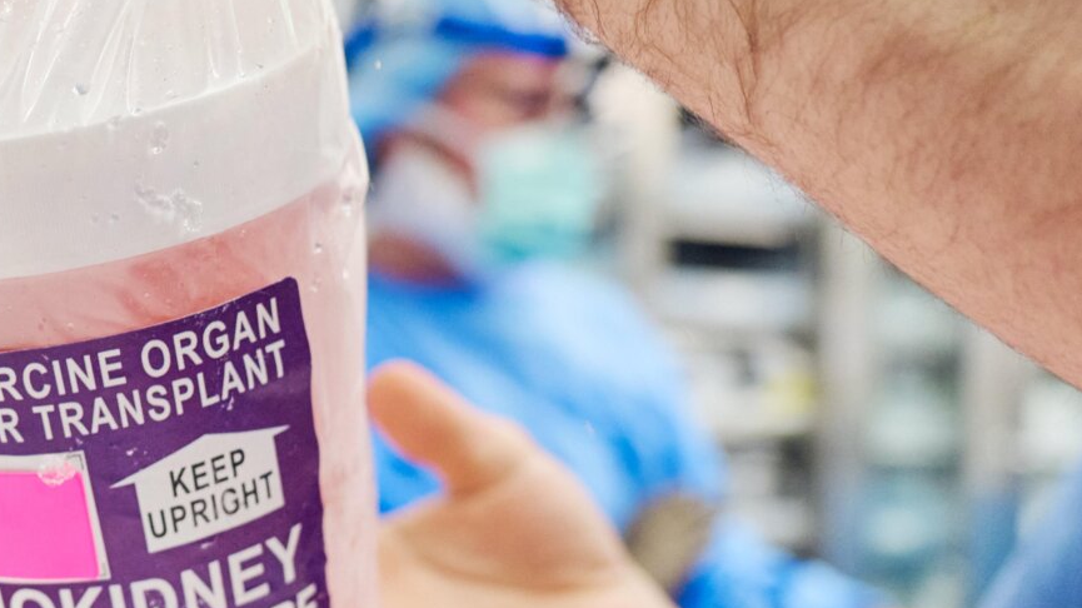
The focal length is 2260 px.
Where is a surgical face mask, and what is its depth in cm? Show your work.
Location: (539, 193)
Edges: (515, 260), (561, 125)
Size in pixels = √((561 − 515)² + (260 − 125)²) = 143 px
Physical size ≈ 11.6 cm
Distance from the camera = focal length × physical size / size in pixels = 2260 × 11.6 / 143 = 183.3 cm
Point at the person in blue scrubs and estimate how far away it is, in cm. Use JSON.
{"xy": [558, 320], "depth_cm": 177.2}
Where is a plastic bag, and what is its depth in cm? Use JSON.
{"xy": [90, 277], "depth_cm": 57.5}
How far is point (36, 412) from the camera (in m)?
0.578
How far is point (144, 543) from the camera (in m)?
0.587
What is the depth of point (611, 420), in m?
1.718
